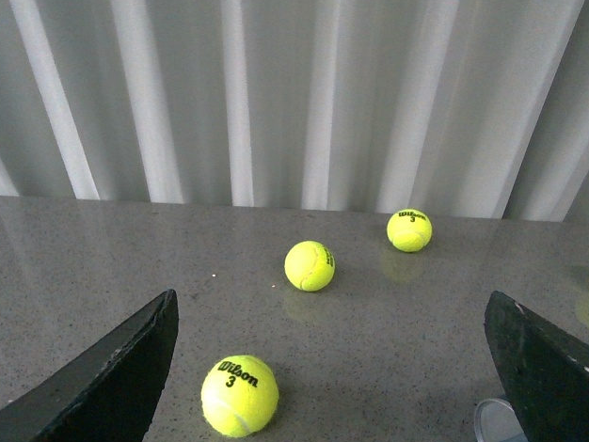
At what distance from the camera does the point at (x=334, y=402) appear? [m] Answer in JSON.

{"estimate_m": 0.368}

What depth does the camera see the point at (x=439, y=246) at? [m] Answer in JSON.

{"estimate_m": 0.635}

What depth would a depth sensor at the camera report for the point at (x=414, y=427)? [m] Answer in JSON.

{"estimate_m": 0.349}

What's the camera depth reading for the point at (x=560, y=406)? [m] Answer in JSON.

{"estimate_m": 0.075}

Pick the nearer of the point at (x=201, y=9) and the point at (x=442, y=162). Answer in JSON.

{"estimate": "point at (x=201, y=9)"}

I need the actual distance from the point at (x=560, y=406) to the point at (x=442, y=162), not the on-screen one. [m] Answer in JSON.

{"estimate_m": 0.652}

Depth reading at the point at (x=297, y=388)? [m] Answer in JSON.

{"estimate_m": 0.378}

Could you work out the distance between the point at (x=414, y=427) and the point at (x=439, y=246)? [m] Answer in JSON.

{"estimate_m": 0.349}

